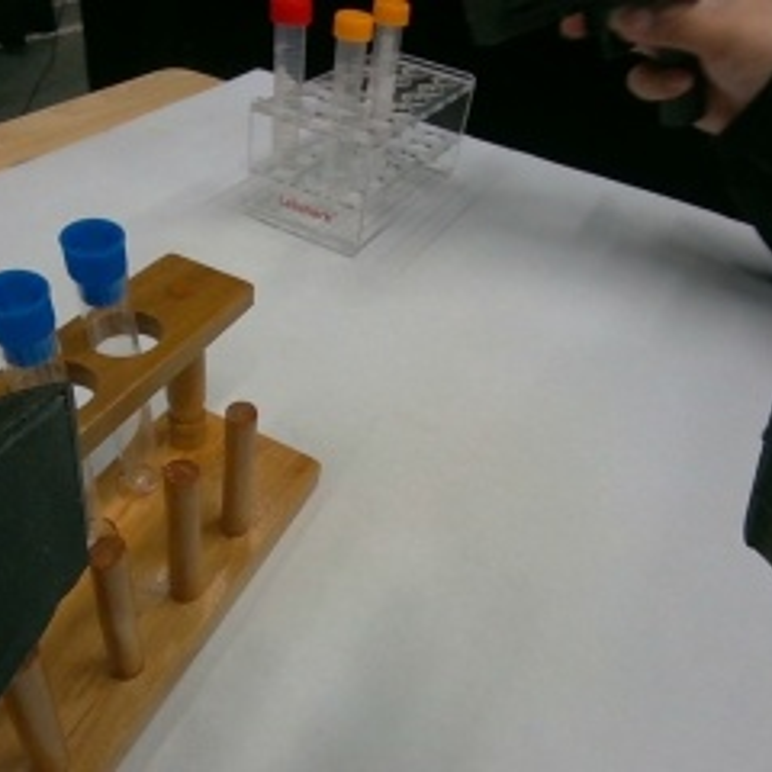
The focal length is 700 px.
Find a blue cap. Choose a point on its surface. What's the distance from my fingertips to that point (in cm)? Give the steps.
Where the fingertips would meet: pixel (409, 433), depth ≈ 11.4 cm
Blue cap: pixel (91, 236), depth ≈ 18.1 cm
Ahead = object depth - fingertip depth = 18.1 - 11.4 = 6.7 cm
Right of the fingertips ≈ -7.7 cm
Down from the fingertips ≈ -4.7 cm
Distance = sqrt(ahead^2 + right^2 + down^2) = sqrt(6.7^2 + (-7.7)^2 + (-4.7)^2) = 11.2 cm
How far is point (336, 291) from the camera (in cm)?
39.4
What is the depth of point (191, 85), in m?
0.654
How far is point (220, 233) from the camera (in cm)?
42.3
